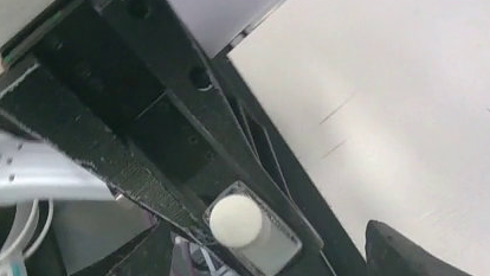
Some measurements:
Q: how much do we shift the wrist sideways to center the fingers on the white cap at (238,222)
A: 10 mm left
